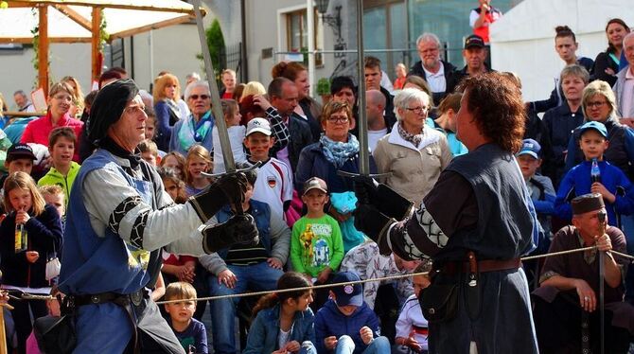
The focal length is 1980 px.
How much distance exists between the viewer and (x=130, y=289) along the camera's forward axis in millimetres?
8056

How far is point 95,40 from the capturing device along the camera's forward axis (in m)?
20.0

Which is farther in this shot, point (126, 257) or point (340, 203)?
point (340, 203)

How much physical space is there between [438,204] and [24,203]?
5200 millimetres

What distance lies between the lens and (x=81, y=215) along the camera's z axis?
7939mm

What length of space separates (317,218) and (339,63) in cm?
1870

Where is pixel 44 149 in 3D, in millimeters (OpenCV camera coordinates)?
(-2003, -205, 14554)

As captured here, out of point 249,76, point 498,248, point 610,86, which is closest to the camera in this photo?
point 498,248

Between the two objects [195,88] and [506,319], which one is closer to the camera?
[506,319]

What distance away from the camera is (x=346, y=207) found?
1374 cm

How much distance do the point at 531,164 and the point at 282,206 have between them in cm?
187

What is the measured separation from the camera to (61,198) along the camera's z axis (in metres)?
12.9

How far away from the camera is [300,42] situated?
3833 cm

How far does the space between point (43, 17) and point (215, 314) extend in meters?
6.57

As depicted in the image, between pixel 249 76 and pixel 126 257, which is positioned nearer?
pixel 126 257

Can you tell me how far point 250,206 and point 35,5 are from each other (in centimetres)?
574

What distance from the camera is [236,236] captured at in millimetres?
7781

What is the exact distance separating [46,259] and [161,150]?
436cm

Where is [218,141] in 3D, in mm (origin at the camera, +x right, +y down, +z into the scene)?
(-744, -267, 14921)

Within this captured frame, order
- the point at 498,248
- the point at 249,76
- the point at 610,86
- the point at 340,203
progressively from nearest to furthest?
the point at 498,248
the point at 340,203
the point at 610,86
the point at 249,76

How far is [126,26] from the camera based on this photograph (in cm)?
2134

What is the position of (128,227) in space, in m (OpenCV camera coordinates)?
(-0.73, 0.20, 7.70)

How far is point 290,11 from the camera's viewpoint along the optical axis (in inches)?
1503
